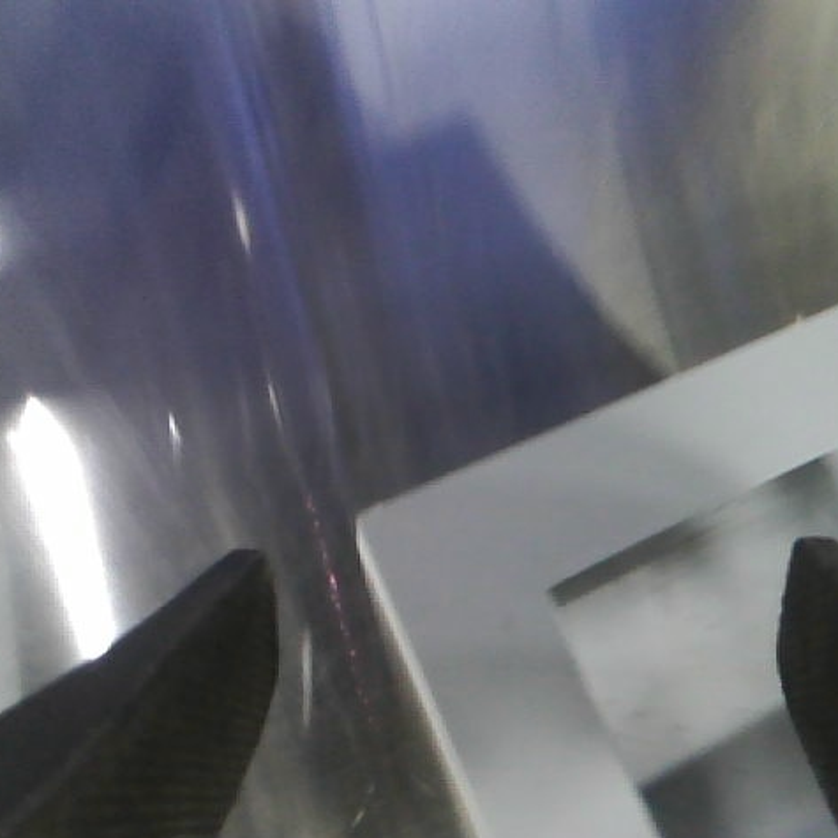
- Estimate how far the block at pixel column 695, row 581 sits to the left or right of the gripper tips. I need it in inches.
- right: 1.1 inches
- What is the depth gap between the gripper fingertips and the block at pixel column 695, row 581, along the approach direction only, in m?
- roughly 0.023 meters
